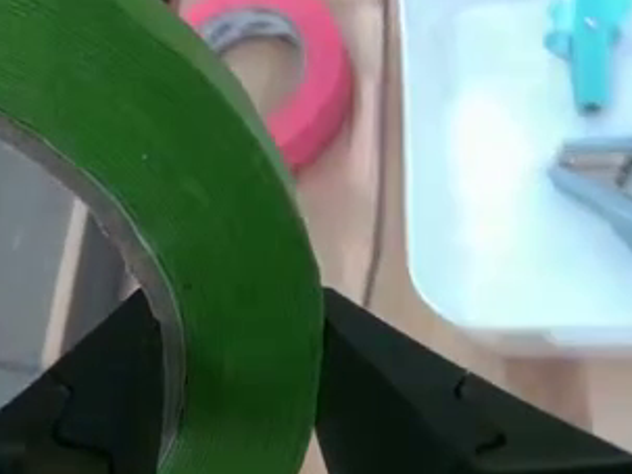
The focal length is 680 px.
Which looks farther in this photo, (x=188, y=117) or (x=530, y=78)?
(x=530, y=78)

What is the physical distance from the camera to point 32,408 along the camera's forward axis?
6.3 cm

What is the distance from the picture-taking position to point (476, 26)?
363mm

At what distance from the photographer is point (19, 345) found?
0.361 metres

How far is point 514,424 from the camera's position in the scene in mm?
69

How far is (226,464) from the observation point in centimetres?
9.6

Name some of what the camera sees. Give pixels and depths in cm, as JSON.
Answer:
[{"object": "grey stapler remover", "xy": [601, 195], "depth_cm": 30.6}]

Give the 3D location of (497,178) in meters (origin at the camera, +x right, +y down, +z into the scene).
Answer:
(0.082, -0.028, 0.334)

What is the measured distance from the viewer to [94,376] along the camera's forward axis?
70 mm

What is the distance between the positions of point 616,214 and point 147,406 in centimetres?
27.0

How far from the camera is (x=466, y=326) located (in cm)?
24.4

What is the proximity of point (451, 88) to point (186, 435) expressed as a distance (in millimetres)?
292

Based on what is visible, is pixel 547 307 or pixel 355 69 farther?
pixel 355 69

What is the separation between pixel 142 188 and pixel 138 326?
18 mm

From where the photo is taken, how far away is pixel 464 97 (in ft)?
1.155

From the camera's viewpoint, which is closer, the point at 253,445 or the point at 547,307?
the point at 253,445

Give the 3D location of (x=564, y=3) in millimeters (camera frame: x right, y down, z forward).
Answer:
(104, -100, 308)
